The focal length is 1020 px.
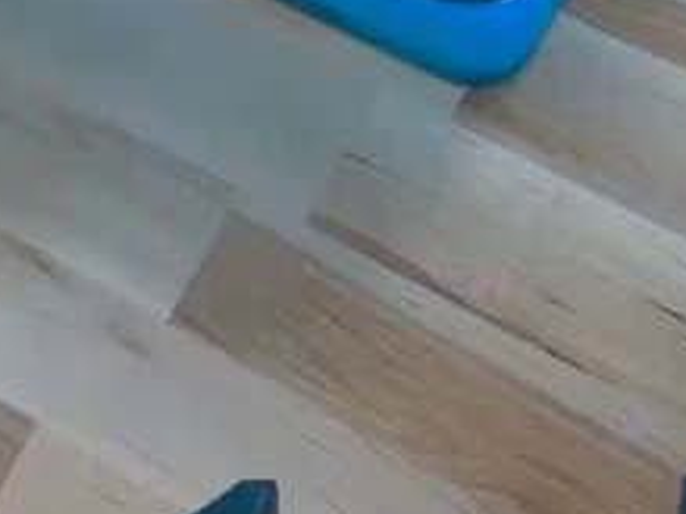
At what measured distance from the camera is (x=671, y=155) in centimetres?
28.7

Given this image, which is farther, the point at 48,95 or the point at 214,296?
the point at 48,95

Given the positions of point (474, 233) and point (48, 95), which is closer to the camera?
point (474, 233)

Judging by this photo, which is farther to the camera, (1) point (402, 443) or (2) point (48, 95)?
(2) point (48, 95)

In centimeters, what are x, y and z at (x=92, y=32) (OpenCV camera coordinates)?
(-7.7, -6.8, 32.4)

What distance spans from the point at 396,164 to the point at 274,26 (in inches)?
2.28

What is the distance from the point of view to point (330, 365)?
289 mm

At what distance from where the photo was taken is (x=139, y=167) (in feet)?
1.022

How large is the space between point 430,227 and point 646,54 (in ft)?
0.262

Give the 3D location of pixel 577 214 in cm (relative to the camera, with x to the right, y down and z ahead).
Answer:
(6.7, -1.2, 28.7)

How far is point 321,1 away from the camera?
28.9 centimetres

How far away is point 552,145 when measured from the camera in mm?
293

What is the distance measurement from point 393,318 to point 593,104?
8.4cm

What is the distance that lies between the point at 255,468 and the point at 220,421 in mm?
17

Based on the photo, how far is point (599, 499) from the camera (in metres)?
0.269

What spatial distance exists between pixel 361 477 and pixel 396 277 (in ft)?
0.189

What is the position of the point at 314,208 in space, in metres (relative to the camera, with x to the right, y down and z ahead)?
(-0.008, -0.014, 0.300)

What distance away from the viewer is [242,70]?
31.3 centimetres

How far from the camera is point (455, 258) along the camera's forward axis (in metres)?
0.290

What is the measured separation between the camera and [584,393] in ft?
0.905

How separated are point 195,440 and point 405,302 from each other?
7.2 cm
